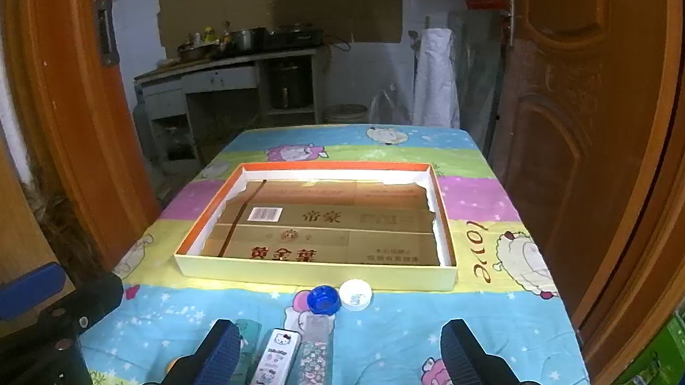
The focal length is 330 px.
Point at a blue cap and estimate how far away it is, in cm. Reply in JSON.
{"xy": [323, 300], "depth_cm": 30.0}
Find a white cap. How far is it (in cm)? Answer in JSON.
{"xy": [356, 294], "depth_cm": 30.4}
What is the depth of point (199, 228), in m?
0.381
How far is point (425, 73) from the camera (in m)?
1.415
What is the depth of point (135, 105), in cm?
221.4
